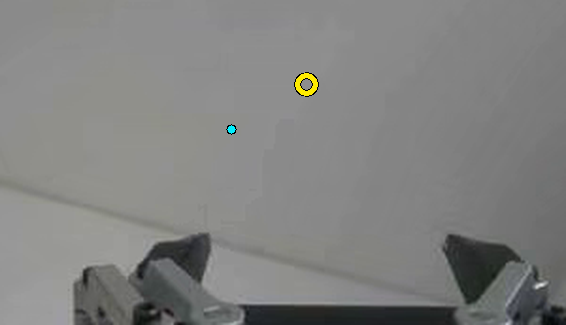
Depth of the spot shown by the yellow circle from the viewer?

58.1 centimetres, roughly.

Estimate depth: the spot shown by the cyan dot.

The camera is 60.0 centimetres from the spot shown by the cyan dot.

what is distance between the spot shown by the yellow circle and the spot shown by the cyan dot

Somewhere around 8.6 centimetres.

